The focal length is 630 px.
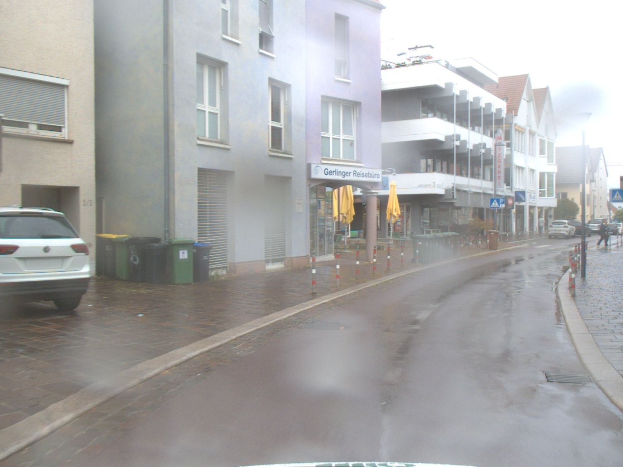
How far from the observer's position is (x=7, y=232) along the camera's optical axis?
9290mm

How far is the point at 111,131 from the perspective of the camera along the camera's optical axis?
57.3 feet

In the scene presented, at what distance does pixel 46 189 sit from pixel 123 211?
1975 mm

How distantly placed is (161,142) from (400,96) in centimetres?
3154

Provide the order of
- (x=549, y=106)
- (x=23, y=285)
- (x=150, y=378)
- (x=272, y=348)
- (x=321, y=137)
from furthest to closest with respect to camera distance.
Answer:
1. (x=549, y=106)
2. (x=321, y=137)
3. (x=23, y=285)
4. (x=272, y=348)
5. (x=150, y=378)

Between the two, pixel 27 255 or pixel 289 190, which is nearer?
pixel 27 255

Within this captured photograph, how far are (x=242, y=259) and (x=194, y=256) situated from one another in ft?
9.55

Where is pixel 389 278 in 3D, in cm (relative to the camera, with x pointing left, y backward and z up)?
(-225, -1798, -123)

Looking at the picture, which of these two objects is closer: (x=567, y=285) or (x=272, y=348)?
(x=272, y=348)

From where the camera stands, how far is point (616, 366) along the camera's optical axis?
7.03 metres

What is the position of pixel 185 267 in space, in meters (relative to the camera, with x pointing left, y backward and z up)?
(3.02, -15.12, -0.78)

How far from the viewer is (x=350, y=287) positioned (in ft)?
49.3

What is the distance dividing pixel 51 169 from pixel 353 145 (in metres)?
11.2

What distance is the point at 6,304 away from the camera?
30.3ft

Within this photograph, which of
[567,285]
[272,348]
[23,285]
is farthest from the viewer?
[567,285]

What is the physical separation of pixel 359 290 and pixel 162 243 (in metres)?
4.93

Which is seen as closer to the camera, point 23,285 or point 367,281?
point 23,285

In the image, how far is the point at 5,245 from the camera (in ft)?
30.4

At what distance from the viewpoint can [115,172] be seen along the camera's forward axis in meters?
17.4

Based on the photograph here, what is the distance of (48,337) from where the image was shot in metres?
9.45

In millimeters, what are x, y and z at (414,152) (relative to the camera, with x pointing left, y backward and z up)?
(-7358, -44527, 5496)

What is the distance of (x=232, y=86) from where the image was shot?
691 inches

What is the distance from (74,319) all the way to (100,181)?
903 centimetres
